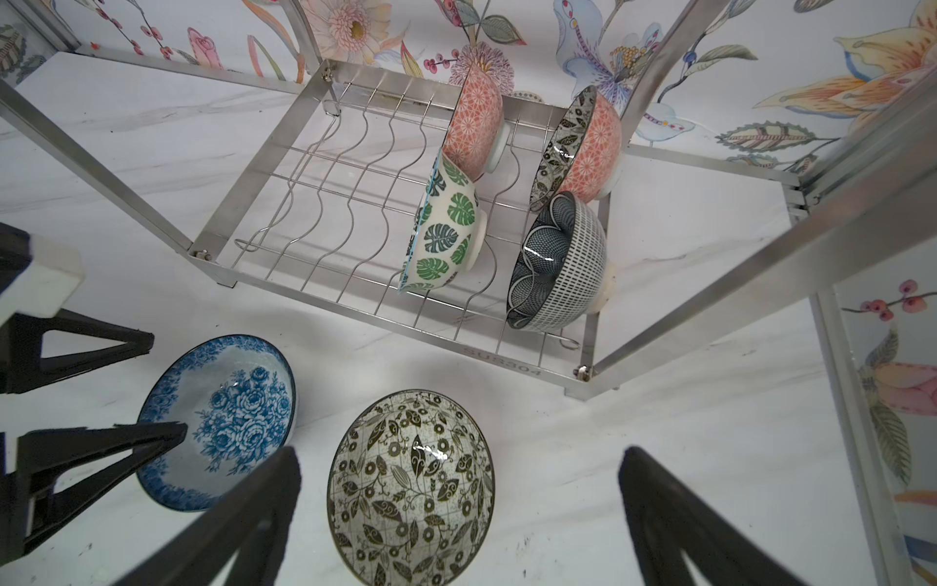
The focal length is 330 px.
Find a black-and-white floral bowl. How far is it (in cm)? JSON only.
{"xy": [410, 487], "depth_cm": 26.9}
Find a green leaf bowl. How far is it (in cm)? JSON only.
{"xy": [440, 228], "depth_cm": 23.6}
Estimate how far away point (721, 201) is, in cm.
40.3
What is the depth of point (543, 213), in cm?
30.5
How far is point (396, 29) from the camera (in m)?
0.436
